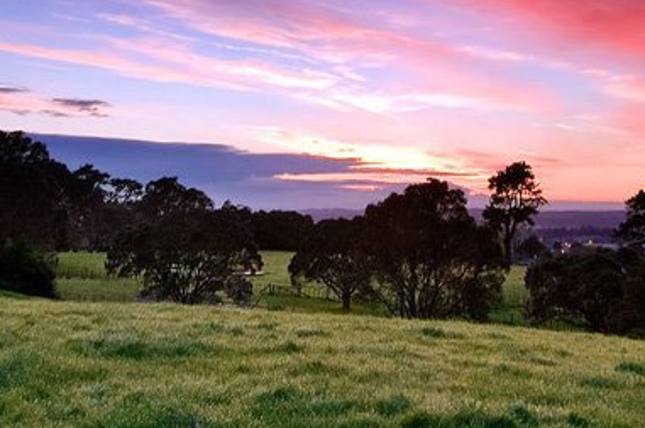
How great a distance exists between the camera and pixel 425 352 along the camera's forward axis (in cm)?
1978

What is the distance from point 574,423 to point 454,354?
685 cm

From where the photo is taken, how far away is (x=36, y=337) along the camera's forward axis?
1956cm

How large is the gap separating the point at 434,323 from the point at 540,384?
10596mm

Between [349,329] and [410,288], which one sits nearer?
[349,329]

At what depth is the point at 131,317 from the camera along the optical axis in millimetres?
24670

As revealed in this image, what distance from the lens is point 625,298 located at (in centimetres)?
6961

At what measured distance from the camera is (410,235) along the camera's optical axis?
77.7 meters

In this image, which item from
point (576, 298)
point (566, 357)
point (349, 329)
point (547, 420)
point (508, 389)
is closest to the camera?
point (547, 420)

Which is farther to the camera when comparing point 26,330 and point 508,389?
point 26,330

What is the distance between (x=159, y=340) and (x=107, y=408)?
637 centimetres

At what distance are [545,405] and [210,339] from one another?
8887 mm

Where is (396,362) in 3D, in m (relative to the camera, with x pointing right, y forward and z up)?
(1.74, 17.88, -3.49)

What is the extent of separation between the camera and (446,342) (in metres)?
22.4

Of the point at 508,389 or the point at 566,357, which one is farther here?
the point at 566,357

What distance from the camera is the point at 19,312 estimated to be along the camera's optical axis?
25.6m

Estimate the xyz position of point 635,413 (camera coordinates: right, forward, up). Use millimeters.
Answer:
(5703, 14032, -3638)

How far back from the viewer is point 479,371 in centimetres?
1741

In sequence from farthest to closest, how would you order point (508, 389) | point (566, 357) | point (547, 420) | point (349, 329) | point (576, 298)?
point (576, 298) → point (349, 329) → point (566, 357) → point (508, 389) → point (547, 420)

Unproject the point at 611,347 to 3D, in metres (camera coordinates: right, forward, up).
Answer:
(9.21, 24.42, -4.26)

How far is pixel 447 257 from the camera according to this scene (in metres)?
76.1

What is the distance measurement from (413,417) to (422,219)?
215 ft

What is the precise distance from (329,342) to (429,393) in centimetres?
614
